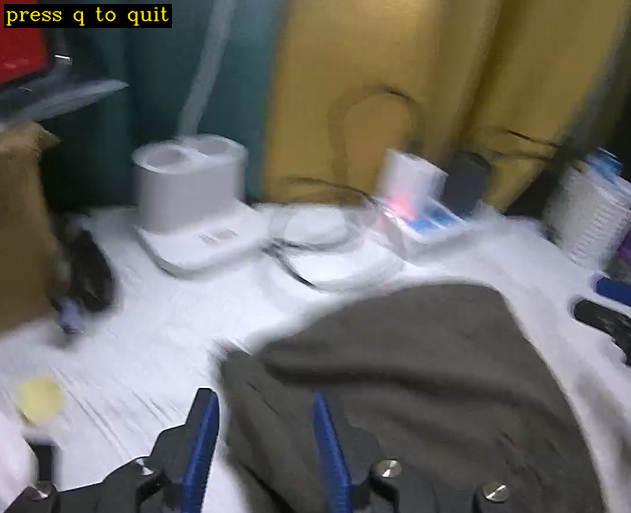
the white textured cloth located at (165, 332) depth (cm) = 21.6
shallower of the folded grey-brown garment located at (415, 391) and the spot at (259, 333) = folded grey-brown garment located at (415, 391)
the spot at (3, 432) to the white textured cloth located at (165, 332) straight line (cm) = 12.5
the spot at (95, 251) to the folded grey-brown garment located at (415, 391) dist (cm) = 24.5
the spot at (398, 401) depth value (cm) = 19.2
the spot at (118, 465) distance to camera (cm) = 14.1
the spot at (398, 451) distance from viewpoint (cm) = 16.6
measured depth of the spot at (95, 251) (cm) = 23.0
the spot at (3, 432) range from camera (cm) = 10.5
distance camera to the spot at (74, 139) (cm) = 23.7
